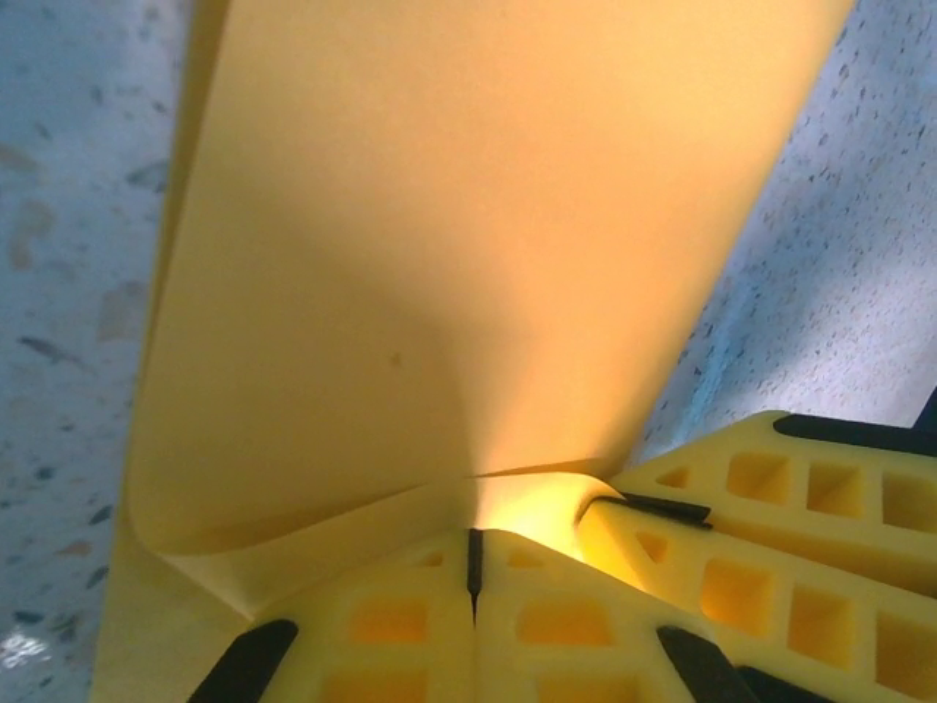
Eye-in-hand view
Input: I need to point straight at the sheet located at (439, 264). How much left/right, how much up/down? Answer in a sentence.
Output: The end effector points straight at the sheet located at (439, 264) after shifting 0.2 inches to the left and 2.0 inches up.
